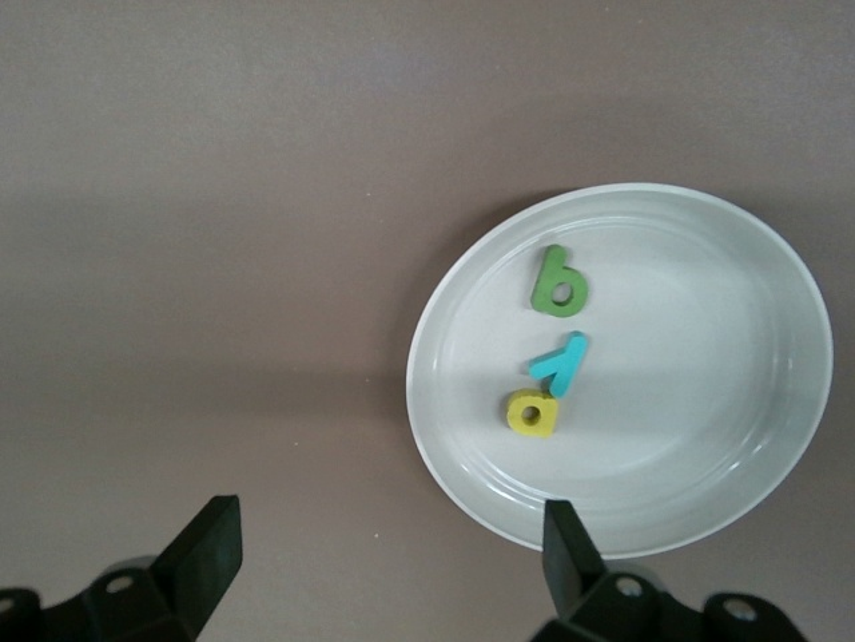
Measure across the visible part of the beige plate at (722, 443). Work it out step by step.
Real size ≈ 19.5 cm
Edges: (413, 342), (827, 397)
Size in the image = sqrt((827 - 413)^2 + (397 - 342)^2) = 418 px
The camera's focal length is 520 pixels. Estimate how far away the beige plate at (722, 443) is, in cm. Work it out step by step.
Depth = focal length * real size / size in the image = 520 * 19.5 / 418 = 24.3 cm
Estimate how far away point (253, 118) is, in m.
0.243
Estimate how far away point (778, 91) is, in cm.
22.2
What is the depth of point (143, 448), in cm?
31.1
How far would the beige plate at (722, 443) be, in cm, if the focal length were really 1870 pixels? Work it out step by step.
Depth = focal length * real size / size in the image = 1870 * 19.5 / 418 = 87.2 cm
